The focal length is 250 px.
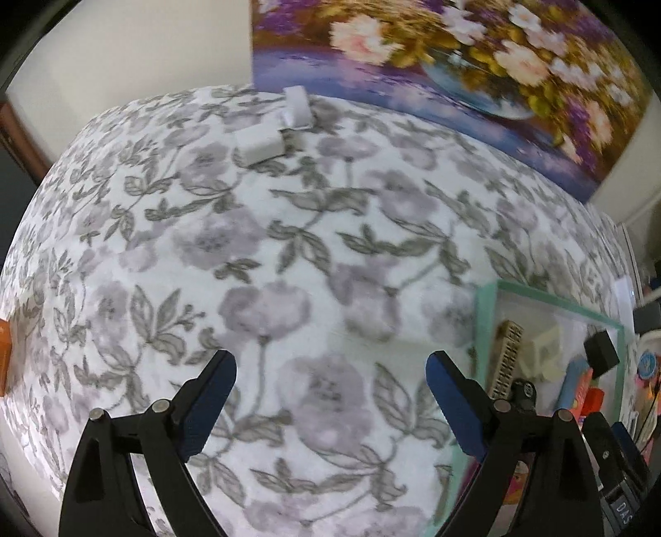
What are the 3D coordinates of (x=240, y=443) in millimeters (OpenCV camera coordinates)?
(-64, 116, 148)

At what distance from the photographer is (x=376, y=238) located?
206mm

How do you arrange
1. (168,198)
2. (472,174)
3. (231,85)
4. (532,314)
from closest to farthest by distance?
(532,314), (168,198), (472,174), (231,85)

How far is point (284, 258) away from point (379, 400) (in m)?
0.129

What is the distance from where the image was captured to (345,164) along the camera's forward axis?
0.233m

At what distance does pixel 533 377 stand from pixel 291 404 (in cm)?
19.9

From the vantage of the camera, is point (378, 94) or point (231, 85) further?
point (231, 85)

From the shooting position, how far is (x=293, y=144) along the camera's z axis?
242mm

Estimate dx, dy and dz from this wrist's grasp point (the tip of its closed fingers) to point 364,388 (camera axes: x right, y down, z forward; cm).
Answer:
(2.5, 4.0, 3.7)

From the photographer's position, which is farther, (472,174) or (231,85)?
(231,85)

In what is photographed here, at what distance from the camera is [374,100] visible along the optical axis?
271 millimetres

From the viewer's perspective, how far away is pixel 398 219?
0.211 meters

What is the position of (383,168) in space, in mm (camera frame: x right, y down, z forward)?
(55, -116, 234)

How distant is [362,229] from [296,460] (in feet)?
0.617

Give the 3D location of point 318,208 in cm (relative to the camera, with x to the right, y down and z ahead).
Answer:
(-0.9, -6.3, 20.6)

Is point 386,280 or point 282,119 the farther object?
point 282,119

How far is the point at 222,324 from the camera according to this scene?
0.581 feet

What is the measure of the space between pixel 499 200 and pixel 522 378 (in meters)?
0.194

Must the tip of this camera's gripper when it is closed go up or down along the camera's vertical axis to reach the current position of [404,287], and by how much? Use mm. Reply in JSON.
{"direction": "up", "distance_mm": 32}

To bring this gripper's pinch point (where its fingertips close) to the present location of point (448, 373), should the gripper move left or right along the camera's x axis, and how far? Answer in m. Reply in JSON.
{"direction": "right", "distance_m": 0.047}

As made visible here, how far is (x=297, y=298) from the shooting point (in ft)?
0.614

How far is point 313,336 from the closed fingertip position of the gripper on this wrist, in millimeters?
49

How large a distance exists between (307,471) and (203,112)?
16.88 inches

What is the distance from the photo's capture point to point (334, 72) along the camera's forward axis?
246mm

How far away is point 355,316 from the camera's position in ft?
0.605

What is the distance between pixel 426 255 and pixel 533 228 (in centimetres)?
16.9

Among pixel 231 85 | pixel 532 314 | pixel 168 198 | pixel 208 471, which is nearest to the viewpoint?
pixel 208 471
